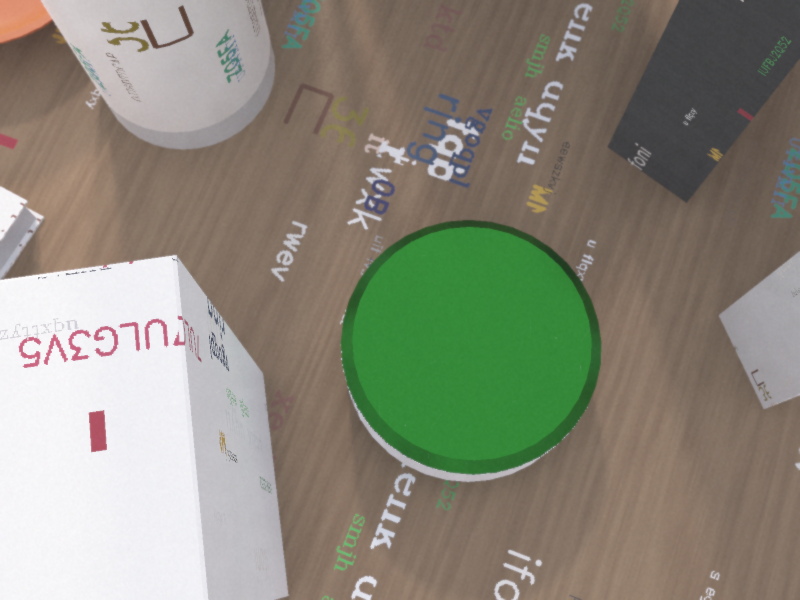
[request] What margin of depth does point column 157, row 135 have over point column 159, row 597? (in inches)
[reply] Looks like 6.5 inches.
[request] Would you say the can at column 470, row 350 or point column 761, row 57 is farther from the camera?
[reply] That's the can at column 470, row 350.
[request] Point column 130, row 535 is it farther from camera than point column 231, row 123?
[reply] No.
